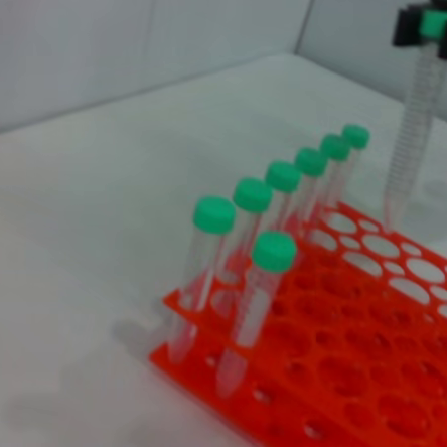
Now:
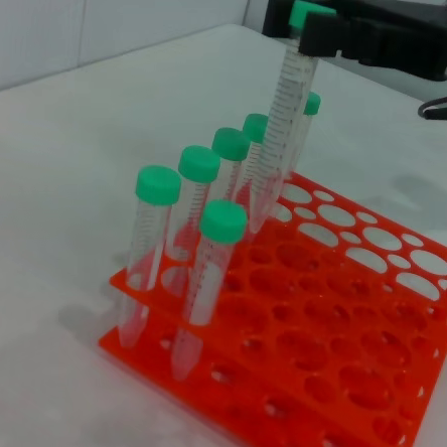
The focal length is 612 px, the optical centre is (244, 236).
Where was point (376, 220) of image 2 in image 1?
[419, 252]
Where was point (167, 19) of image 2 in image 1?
[222, 48]
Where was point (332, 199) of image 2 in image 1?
[377, 230]
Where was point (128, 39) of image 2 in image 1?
[185, 67]
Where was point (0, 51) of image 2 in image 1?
[67, 78]
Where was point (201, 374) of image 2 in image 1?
[244, 392]
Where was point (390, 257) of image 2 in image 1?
[432, 288]
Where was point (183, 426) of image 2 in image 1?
[226, 441]
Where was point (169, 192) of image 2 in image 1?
[224, 222]
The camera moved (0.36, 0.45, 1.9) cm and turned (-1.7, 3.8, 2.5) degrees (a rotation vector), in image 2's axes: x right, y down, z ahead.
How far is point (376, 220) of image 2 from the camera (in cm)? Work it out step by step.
Same point in image 1: (419, 252)
Lens distortion: small
Corrected for the turn = (419, 252) rotated by (1.7, -3.8, -2.5) degrees = (376, 227)
Disparity in y = 227 − 220 = 7 px, too small to triangulate
Estimated depth ≈ 45.9 cm
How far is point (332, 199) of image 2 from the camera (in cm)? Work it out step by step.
Same point in image 1: (377, 230)
Lens distortion: small
Corrected for the turn = (377, 230) rotated by (1.7, -3.8, -2.5) degrees = (334, 207)
Disparity in y = 207 − 199 = 8 px, too small to triangulate
Estimated depth ≈ 45.9 cm
